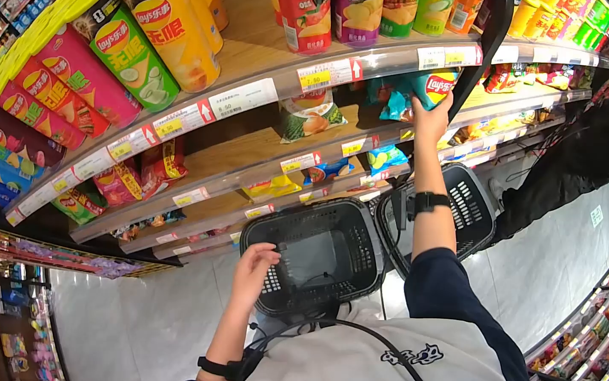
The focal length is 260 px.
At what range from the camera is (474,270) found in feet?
4.018

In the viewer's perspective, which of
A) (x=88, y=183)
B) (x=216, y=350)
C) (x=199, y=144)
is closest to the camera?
(x=216, y=350)

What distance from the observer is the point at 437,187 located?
39.5cm

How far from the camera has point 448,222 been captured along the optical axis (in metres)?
0.368

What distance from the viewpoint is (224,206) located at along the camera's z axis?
846 millimetres

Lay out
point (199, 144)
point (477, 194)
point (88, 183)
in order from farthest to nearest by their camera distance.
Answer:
point (477, 194) → point (199, 144) → point (88, 183)

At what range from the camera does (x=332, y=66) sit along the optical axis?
1.129 feet

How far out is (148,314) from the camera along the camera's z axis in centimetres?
132.4

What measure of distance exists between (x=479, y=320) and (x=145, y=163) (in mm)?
657

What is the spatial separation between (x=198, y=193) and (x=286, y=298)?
77.2 centimetres

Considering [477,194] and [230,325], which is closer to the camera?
[230,325]

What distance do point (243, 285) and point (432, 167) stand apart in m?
0.363

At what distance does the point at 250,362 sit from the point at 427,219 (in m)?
0.334

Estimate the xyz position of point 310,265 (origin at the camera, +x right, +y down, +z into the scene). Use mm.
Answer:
(34, 377, 1292)

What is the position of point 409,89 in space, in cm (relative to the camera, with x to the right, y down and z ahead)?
(21.3, -20.5, 47.4)

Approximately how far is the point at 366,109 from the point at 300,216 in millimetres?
599

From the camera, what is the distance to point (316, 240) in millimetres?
1307

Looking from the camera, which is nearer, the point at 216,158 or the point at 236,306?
the point at 236,306

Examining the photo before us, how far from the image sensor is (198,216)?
84.6cm

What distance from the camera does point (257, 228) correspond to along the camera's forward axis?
1044mm

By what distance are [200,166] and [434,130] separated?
52.2 centimetres

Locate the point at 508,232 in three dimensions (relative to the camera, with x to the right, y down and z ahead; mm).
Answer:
(978, 193, 961)

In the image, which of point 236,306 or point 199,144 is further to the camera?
point 199,144
